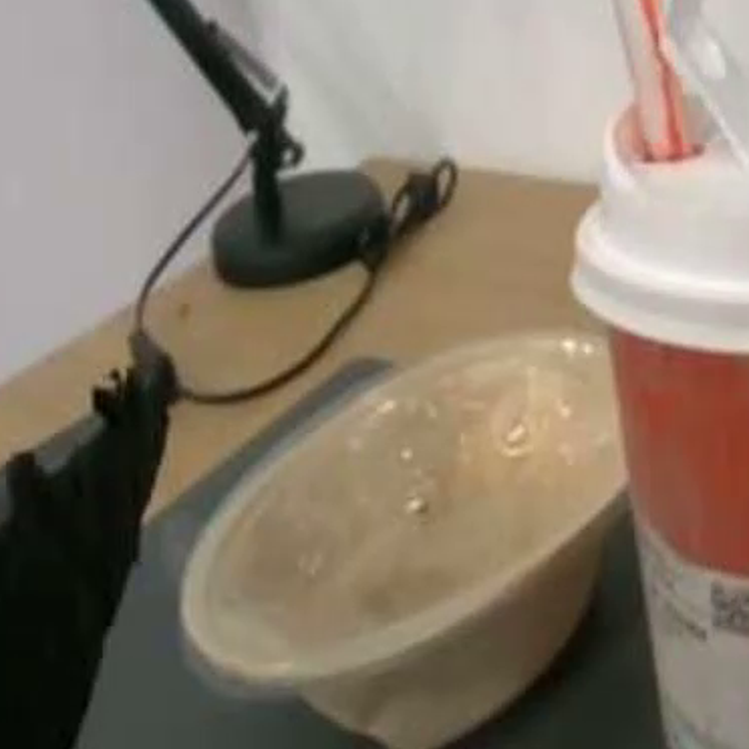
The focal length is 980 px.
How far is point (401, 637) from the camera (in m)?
0.32
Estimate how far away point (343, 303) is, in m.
0.71
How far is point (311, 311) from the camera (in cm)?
71.6
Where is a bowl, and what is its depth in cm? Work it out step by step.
Location: (391, 574)
Edge pixels: (335, 411), (529, 683)
Span in the image = √((529 − 335)² + (683 − 411)²) = 334 px
Actual span ≈ 13.7 cm
Depth = focal length × actual span ÷ span in the image = 980 × 13.7 ÷ 334 = 40.2 cm
